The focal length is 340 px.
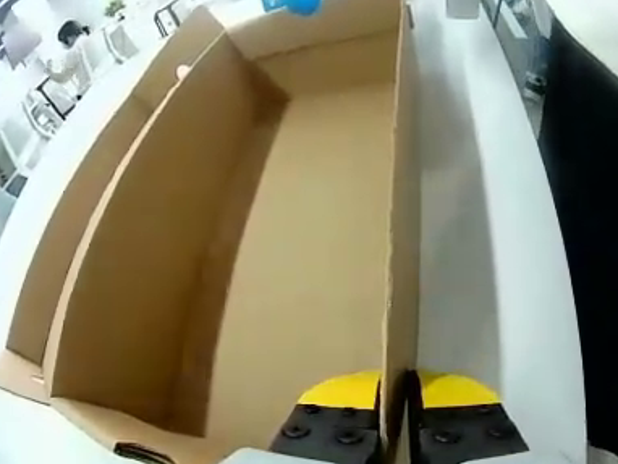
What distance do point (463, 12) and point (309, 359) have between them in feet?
0.893

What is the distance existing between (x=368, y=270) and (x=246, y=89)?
0.658ft

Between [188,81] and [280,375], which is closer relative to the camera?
[280,375]

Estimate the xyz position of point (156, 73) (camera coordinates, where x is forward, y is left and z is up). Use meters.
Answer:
(0.318, 0.175, 0.164)

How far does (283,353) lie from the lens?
182mm

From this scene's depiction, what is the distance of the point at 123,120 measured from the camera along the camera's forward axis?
1.077 feet

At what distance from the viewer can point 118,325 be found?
16.6cm

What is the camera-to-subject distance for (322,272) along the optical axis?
19.8 centimetres

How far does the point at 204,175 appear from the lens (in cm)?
24.5

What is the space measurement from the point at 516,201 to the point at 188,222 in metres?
0.212

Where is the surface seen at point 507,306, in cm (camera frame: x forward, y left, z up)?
(14.9, -9.8, -3.9)

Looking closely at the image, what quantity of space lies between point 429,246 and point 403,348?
92mm

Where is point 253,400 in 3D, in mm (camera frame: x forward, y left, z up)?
(175, 35, -92)

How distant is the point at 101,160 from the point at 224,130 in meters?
0.155

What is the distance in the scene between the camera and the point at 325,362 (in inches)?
6.67

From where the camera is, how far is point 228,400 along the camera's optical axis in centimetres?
18.1

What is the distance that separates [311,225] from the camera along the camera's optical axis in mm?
219

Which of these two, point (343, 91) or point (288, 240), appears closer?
point (288, 240)

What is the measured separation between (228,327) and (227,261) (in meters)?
0.048

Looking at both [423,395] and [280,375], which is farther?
[280,375]

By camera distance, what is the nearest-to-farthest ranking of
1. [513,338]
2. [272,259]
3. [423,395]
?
[423,395] → [513,338] → [272,259]

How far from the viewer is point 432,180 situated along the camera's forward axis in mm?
205

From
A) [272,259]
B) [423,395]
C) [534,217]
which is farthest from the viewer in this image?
[272,259]
